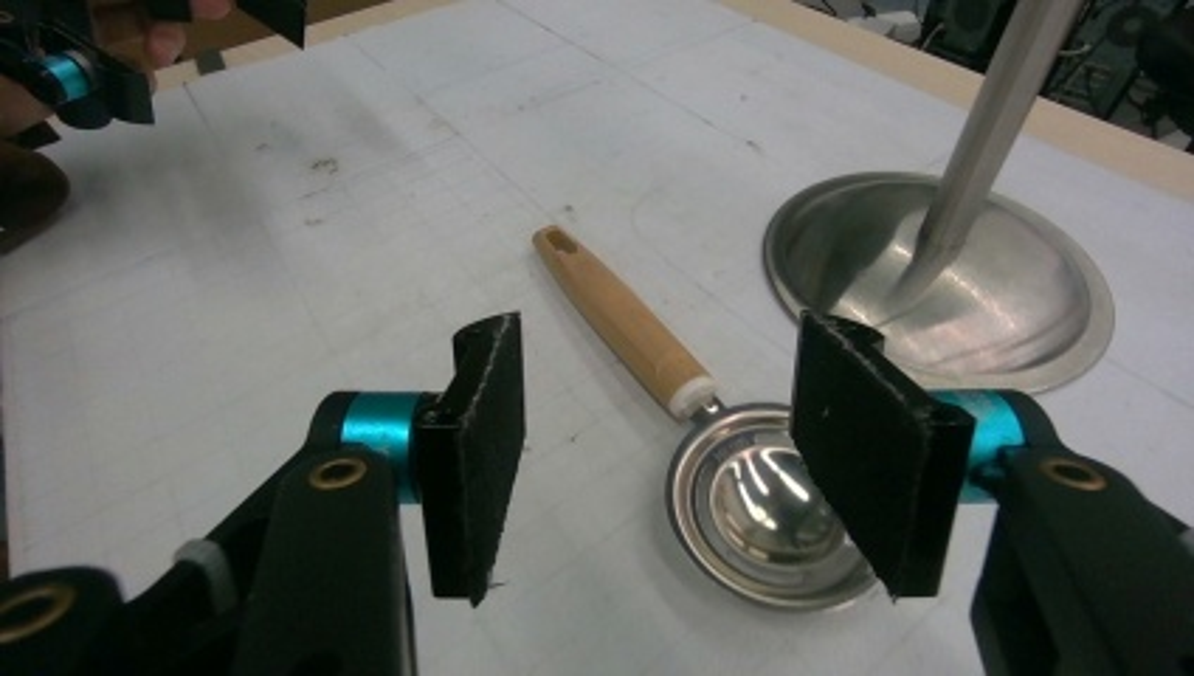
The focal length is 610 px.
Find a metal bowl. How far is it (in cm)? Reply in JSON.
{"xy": [1009, 325], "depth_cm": 24.7}
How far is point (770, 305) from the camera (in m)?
0.269
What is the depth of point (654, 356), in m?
0.230
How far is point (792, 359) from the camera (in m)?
0.248
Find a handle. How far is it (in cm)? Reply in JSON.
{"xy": [665, 367], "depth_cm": 22.5}
